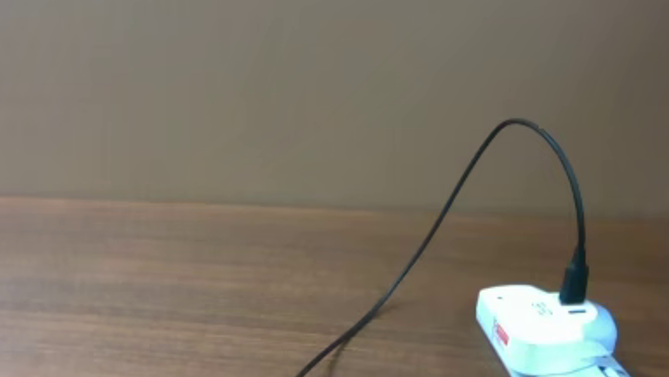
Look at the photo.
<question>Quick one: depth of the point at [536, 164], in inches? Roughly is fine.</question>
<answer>The point at [536, 164] sits about 24 in away.</answer>
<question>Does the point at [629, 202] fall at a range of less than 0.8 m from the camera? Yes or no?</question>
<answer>Yes.</answer>
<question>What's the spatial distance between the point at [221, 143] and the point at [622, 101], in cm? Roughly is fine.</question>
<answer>The distance is about 42 cm.</answer>
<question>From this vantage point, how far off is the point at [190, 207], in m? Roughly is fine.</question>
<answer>0.64 m or so.</answer>
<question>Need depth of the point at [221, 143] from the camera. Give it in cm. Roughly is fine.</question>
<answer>About 63 cm from the camera.</answer>
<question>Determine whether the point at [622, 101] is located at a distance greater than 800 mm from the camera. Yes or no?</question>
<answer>No.</answer>
